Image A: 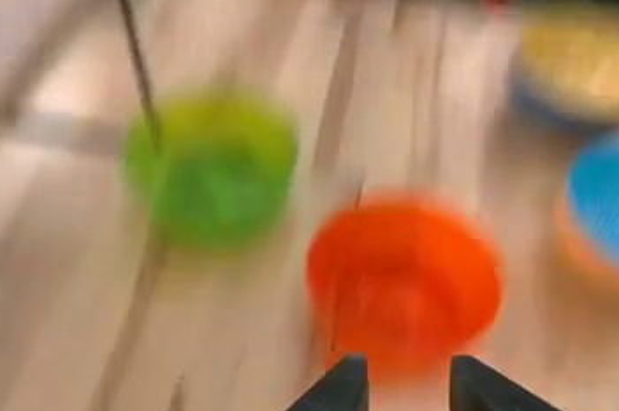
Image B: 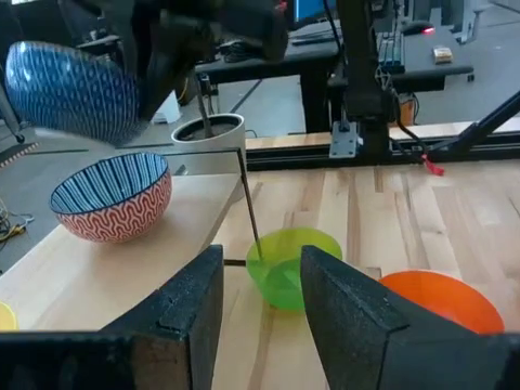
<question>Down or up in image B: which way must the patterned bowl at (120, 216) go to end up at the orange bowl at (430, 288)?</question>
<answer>down</answer>
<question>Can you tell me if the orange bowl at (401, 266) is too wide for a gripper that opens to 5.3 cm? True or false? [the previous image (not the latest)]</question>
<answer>true</answer>
